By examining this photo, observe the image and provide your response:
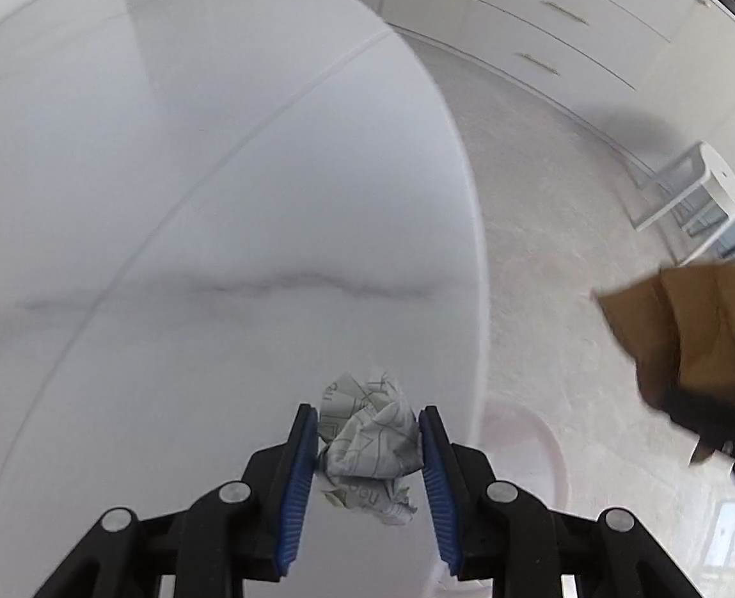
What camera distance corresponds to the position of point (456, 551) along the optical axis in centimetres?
6.2

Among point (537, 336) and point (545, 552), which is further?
point (537, 336)

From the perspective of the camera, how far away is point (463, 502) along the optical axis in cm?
7.2

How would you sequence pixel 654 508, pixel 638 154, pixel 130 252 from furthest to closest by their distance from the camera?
pixel 638 154 → pixel 654 508 → pixel 130 252

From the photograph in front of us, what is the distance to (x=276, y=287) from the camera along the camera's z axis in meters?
0.204

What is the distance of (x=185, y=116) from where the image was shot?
248 millimetres

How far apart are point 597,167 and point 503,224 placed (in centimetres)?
67.0

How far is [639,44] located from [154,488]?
1.825 meters

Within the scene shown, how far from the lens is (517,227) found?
1189 mm

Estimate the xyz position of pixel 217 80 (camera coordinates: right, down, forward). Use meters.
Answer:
(-0.119, -0.178, 0.267)

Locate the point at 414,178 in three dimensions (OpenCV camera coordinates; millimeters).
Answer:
(30, -78, 245)

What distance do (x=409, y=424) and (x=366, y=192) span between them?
0.163m

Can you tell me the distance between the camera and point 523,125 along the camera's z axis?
1.416 metres

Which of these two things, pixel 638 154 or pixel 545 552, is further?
pixel 638 154

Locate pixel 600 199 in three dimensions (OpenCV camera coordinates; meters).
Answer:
(0.914, -0.406, 1.323)

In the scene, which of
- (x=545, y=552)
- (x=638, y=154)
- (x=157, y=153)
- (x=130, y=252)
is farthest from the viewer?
(x=638, y=154)

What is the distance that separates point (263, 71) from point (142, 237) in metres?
0.172

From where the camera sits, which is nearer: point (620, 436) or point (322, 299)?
point (322, 299)

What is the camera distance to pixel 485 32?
137.7cm

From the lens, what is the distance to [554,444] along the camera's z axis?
408mm

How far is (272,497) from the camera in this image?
0.074 meters

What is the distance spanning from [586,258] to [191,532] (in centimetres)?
138.4

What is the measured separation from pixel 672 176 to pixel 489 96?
85.4cm
